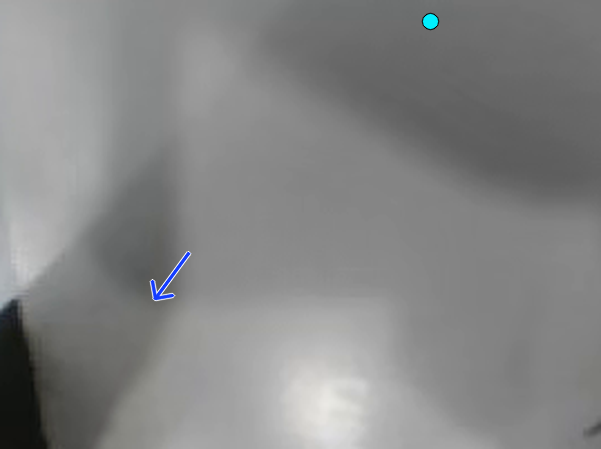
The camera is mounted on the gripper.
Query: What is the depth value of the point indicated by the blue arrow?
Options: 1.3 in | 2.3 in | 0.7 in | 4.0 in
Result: 4.0 in
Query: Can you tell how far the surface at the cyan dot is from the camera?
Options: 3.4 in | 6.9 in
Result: 3.4 in
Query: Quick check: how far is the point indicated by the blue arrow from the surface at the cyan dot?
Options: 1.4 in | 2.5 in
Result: 1.4 in
